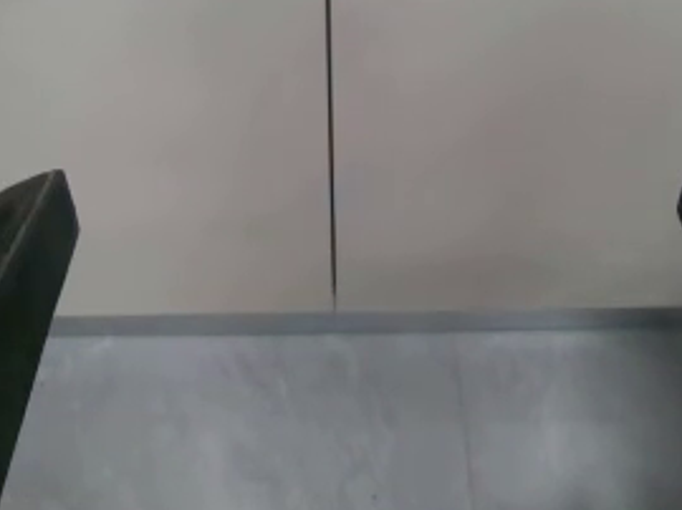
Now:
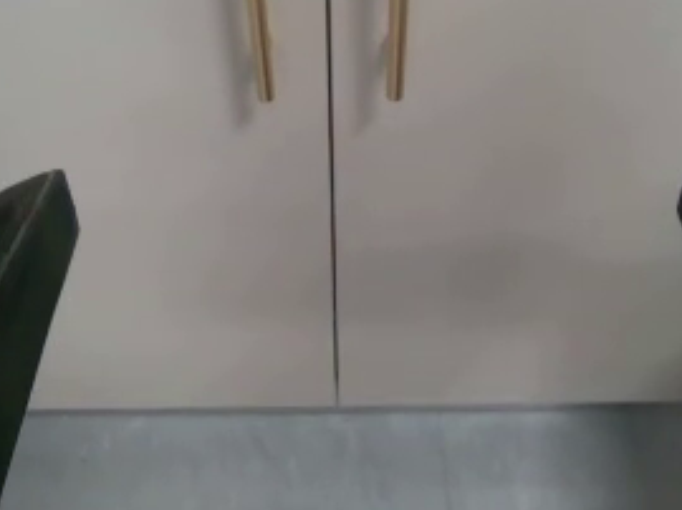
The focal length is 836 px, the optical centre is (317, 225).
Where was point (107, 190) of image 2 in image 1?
out of view
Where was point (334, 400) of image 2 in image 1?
[331, 306]
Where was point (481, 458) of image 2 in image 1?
[500, 378]
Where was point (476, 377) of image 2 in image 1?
[496, 268]
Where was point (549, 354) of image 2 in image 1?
[584, 236]
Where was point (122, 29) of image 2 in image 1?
out of view
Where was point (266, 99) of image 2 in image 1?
out of view
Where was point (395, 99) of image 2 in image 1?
out of view
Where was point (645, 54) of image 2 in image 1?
out of view
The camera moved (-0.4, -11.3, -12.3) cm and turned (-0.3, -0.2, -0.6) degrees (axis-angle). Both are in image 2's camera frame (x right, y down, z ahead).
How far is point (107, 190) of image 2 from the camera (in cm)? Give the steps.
Match in image 1: out of view, so can't triangulate
Estimated depth ≈ 58.1 cm
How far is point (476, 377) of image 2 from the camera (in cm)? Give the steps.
Match in image 1: (496, 268)
Lens distortion: small
Corrected for the turn = (496, 268) rotated by (0.3, 0.2, 0.6) degrees = (499, 266)
Parallax in y = 266 - 377 = -111 px
Pixels from centre = 266 - 225 = 41 px
Depth = (focal length * move down - pixels from centre * move ahead) / parallax = (836 * (-11.3) - 41 * (-12.3)) / (-111) = (-9446.8 - (-504.3)) / (-111) = -8942.5 / (-111) = 80.6 cm
